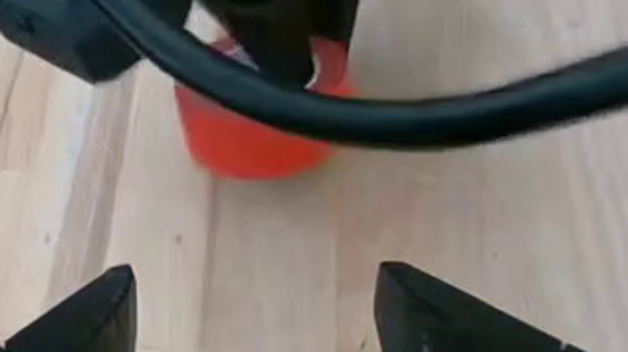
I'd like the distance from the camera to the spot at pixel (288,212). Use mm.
238 mm

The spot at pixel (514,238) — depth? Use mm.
217 mm

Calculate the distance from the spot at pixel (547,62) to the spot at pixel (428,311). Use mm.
173 mm

